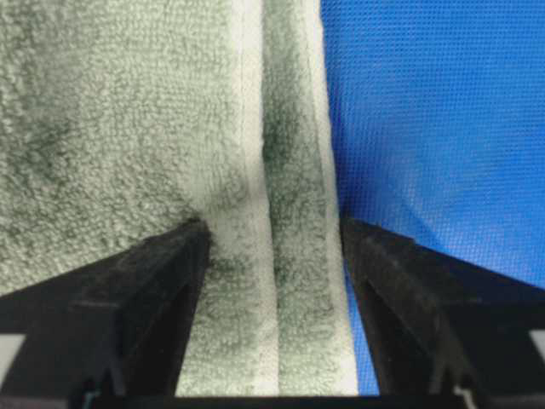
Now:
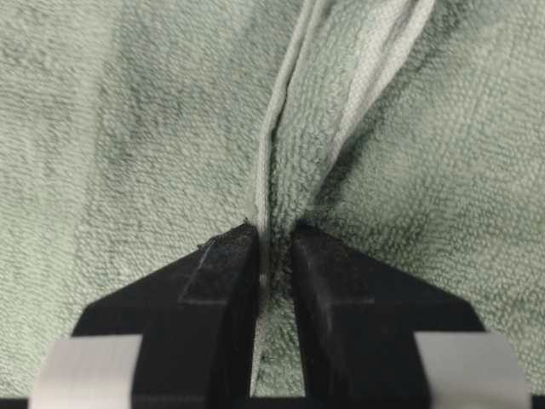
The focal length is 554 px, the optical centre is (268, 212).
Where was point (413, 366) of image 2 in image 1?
on the gripper
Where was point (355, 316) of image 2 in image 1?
on the gripper
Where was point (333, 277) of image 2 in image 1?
on the gripper
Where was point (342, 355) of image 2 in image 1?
on the gripper
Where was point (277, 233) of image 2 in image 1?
moved
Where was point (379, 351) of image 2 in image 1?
on the gripper
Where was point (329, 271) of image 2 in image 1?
on the gripper
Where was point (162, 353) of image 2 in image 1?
on the gripper
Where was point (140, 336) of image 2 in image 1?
on the gripper
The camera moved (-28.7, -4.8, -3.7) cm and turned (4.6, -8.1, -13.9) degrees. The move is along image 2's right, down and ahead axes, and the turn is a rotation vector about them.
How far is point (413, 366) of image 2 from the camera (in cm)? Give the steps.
In image 1: it moves with the camera, so can't triangulate
Depth by eye ≈ 7.6 cm
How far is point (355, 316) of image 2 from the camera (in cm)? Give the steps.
In image 1: it moves with the camera, so can't triangulate
Depth by eye ≈ 8.4 cm
